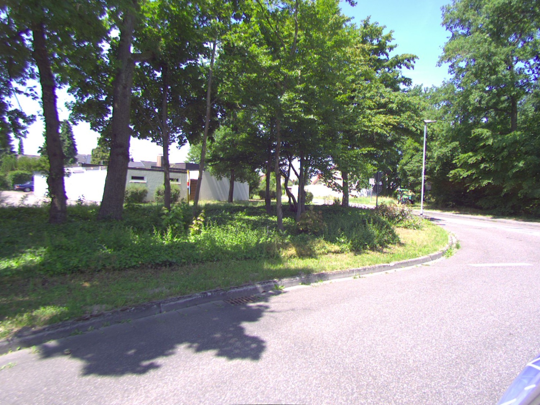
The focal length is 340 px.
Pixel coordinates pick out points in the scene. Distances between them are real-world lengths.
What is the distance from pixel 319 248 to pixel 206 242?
2491 mm

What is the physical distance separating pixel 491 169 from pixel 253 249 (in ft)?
81.3

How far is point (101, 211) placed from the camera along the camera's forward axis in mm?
9371

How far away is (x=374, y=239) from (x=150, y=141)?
36.7 feet

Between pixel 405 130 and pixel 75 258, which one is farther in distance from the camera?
pixel 405 130

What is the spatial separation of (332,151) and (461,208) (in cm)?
2470

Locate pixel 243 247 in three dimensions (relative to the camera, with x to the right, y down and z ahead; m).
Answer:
(-0.55, 0.89, 6.97)

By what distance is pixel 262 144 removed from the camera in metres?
14.2

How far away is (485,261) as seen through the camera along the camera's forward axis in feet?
26.0

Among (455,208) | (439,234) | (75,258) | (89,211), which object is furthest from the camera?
(455,208)

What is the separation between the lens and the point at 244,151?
17004 mm

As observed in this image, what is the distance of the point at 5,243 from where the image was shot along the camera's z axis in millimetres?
6334

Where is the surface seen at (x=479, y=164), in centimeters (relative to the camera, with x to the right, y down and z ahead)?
(1584, -273, 2531)

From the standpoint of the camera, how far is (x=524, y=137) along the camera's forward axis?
23466mm

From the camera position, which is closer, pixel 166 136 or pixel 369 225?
pixel 369 225

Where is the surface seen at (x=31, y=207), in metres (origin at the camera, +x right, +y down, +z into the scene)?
(-8.15, 0.15, 11.42)

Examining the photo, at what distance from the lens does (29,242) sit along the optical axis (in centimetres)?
623

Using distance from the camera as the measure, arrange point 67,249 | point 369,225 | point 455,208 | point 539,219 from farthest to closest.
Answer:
point 455,208
point 539,219
point 369,225
point 67,249

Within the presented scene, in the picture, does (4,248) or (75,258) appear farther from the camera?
(4,248)

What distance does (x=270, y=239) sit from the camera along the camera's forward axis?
7.64m

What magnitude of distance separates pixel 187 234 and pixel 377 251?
15.6 ft

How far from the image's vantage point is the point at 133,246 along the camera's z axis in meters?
6.31

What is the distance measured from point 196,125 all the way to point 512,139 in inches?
820
